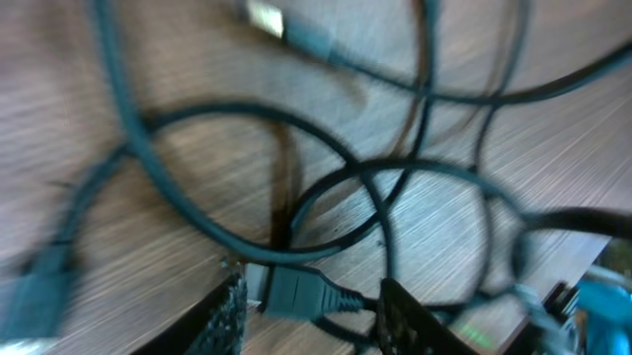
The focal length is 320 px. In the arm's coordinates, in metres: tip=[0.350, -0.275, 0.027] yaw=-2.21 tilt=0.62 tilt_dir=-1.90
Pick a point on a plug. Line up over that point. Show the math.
Plug: pixel (294, 291)
Spot straight below the gripper: (259, 242)
Offset right in the picture: about 0.012 m
Offset up in the picture: about -0.022 m
Picture right, in the arm's axes = (cos(yaw), sin(yaw)) = (cos(-2.21), sin(-2.21)) = (-0.597, -0.803)
Picture up, in the arm's axes = (-sin(yaw), cos(yaw)) = (0.803, -0.597)
Move = offset right * picture right + offset up * picture up = 0.012 * (-0.597, -0.803) + (-0.022) * (0.803, -0.597) = (-0.025, 0.003) m
Target = tip + move = (0.350, -0.275) + (-0.025, 0.003) = (0.325, -0.272) m
Distance to move = sqrt((-0.025)^2 + 0.003^2) = 0.025 m
Lined up before the move (within 0.02 m)? 0.025 >= 0.02, so no
